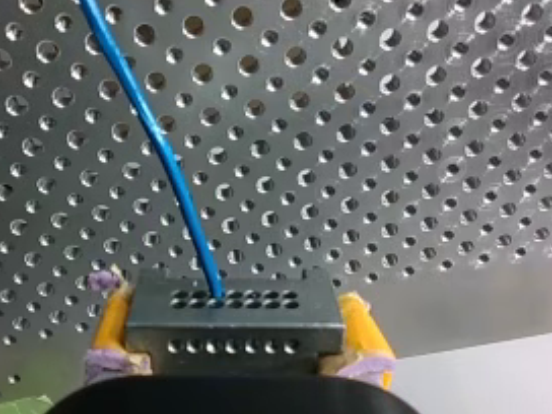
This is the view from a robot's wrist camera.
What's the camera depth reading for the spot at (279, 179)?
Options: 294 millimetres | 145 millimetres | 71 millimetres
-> 294 millimetres
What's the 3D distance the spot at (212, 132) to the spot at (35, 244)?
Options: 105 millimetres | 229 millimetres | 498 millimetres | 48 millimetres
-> 105 millimetres
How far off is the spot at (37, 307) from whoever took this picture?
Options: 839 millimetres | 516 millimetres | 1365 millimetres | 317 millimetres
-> 317 millimetres
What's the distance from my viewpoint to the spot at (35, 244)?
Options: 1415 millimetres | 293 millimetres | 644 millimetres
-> 293 millimetres
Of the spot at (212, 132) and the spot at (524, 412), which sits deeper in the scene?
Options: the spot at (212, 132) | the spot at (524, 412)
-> the spot at (524, 412)
